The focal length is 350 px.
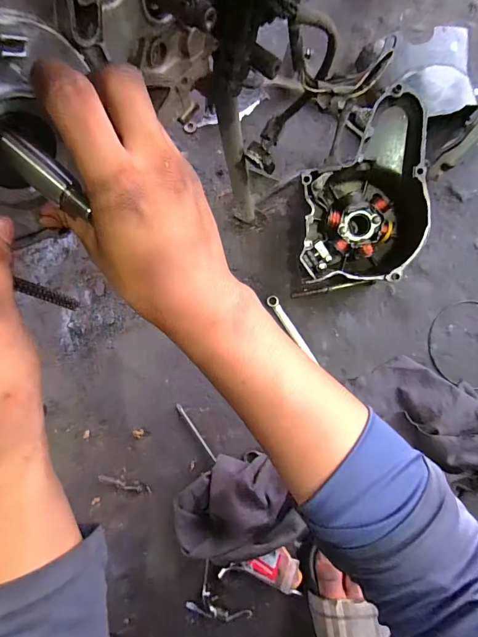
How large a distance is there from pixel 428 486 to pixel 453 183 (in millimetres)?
436

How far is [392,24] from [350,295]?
396 mm

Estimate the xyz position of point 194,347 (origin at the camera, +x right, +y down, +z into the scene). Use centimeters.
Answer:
(-2.6, 1.7, 20.2)

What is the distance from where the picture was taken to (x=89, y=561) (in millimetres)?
218

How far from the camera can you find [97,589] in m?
0.224

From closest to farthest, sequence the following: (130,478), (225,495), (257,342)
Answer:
(257,342), (225,495), (130,478)

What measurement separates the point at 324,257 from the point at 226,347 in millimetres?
302

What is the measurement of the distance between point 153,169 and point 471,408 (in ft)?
1.376

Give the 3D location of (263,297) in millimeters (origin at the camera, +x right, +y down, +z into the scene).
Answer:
(33, -28, 465)

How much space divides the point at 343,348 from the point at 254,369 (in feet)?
0.949

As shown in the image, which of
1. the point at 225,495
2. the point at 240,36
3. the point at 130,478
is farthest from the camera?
the point at 130,478

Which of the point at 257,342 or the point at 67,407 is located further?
the point at 67,407

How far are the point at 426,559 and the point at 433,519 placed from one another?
0.067 ft

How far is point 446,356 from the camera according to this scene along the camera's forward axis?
1.475ft

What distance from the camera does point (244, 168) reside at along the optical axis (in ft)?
1.299

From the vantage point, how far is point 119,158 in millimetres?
155

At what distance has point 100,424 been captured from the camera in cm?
46.9

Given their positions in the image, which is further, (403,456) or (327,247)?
(327,247)

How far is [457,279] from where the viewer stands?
464 mm

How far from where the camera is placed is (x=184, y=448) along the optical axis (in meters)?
0.456

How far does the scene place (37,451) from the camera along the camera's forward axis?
0.191 meters

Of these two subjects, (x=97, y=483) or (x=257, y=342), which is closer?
(x=257, y=342)

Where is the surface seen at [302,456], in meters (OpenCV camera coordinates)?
(0.037, 0.081, 0.203)
